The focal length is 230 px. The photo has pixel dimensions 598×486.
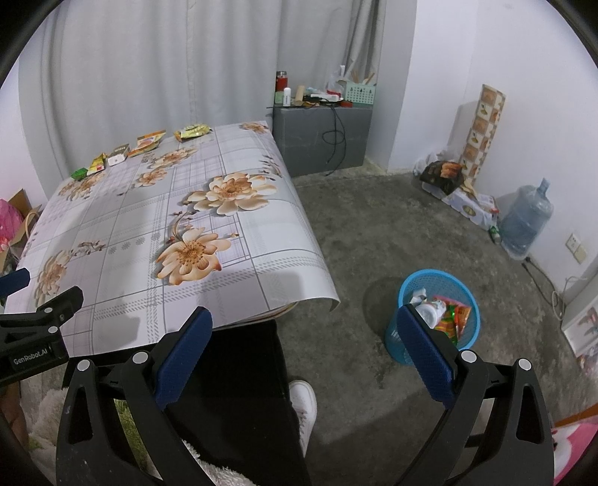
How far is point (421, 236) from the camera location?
979 millimetres

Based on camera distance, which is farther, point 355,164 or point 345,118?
point 355,164

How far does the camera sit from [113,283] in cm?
20.7

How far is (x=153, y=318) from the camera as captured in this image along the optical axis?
0.609 feet

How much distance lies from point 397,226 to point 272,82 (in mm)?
937

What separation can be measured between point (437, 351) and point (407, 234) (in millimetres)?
1011

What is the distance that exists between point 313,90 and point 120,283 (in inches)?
52.14

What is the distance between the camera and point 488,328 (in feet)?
2.15

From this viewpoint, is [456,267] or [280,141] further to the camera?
[280,141]

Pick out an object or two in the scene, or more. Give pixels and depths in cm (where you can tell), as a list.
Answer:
- yellow-green bag (193, 131): 46.8 cm
- water jug (525, 220)
- grey cabinet (318, 140): 110.7 cm
- blue bin (439, 317): 50.5 cm

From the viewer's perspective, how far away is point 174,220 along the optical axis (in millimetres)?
281

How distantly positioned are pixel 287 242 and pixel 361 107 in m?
1.19

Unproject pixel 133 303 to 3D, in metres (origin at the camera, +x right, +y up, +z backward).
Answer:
(-0.186, -0.055, -0.193)

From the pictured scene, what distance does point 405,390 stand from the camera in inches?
21.13

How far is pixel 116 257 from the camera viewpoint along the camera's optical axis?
0.23 m

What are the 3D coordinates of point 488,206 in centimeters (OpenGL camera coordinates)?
(111.6, 27.6, -103.2)

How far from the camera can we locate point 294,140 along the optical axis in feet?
3.47

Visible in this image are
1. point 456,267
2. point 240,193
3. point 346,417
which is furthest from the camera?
point 456,267
